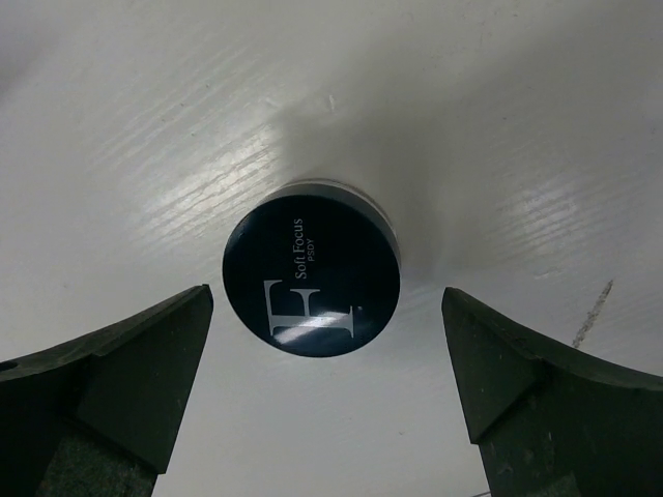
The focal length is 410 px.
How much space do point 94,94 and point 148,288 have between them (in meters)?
0.08

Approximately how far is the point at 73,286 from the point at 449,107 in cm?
18.2

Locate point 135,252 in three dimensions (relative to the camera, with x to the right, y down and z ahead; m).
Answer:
(-0.090, 0.003, 0.176)

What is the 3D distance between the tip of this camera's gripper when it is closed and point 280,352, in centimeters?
5.2

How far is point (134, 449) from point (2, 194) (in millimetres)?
144

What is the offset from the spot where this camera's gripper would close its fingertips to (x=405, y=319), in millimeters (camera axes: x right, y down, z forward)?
(33, 12, 23)

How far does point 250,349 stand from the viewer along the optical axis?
18.7cm

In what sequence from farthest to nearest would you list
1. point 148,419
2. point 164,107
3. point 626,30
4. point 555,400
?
1. point 164,107
2. point 626,30
3. point 148,419
4. point 555,400

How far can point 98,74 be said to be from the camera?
151 mm

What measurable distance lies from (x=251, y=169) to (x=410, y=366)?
0.11 meters

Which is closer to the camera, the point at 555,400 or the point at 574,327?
the point at 555,400

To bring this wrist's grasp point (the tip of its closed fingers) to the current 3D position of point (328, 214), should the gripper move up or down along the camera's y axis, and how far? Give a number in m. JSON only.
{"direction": "up", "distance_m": 0.029}

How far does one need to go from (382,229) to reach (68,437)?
0.10 meters

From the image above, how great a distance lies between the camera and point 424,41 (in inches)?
5.27

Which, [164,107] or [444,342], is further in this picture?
[444,342]

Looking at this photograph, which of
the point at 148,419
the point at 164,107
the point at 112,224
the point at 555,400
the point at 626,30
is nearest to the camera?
the point at 555,400

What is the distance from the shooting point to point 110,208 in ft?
0.56

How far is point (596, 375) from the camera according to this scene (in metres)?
0.07

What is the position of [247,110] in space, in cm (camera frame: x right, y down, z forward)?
(-3.4, -5.0, 14.9)

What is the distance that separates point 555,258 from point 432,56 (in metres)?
0.09

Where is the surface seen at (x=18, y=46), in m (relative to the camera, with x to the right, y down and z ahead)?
(-0.121, -0.075, 0.151)

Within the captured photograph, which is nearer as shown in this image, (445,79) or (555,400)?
(555,400)

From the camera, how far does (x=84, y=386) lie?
0.08 m

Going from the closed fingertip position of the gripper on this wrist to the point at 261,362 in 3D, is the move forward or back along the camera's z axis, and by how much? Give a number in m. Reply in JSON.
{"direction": "forward", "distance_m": 0.040}

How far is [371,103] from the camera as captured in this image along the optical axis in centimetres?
14.3

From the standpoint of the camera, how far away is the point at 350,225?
0.13m

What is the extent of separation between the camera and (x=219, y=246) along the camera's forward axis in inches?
6.71
